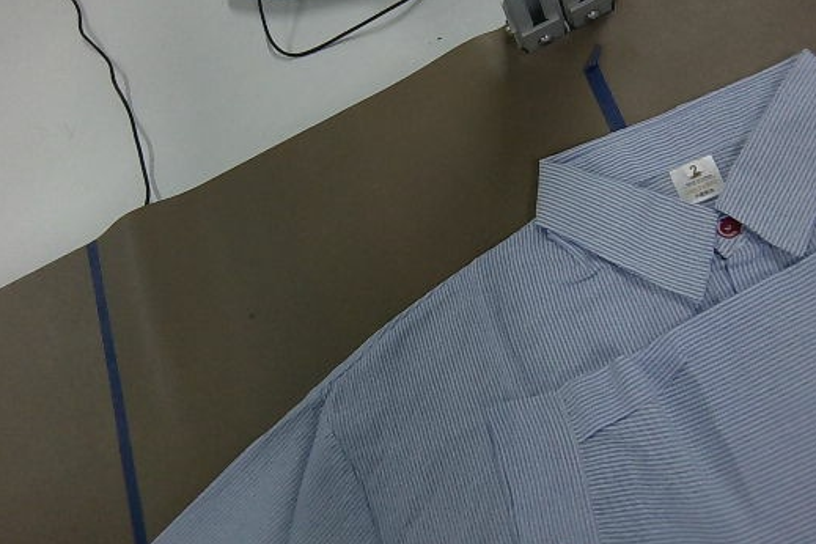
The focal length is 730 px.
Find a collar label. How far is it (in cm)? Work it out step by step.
Location: (697, 178)
Endpoints: (676, 189), (719, 173)
Size in the image = √((719 − 676)² + (189 − 173)²) = 46 px
Real size ≈ 2.6 cm
Depth = focal length × real size / size in the image = 730 × 2.6 / 46 = 41.3 cm
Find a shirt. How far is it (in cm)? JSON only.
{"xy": [371, 500], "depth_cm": 44.4}
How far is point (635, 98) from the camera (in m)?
0.456
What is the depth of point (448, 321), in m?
0.457
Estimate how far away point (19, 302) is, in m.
0.584
